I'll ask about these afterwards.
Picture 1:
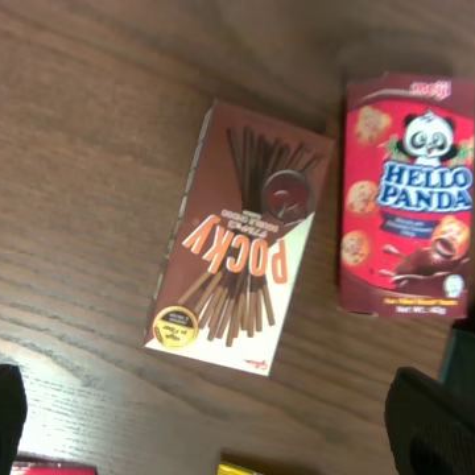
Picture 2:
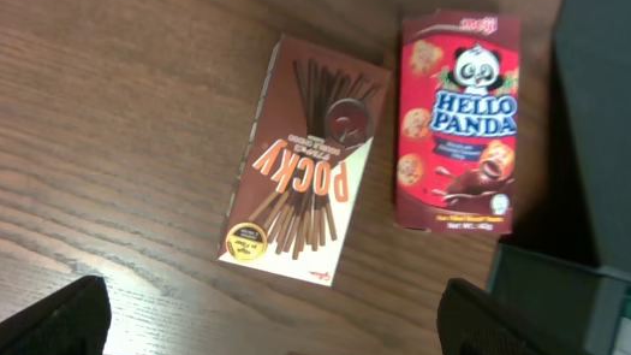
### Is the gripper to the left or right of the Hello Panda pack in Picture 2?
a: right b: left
b

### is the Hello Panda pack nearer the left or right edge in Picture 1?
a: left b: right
b

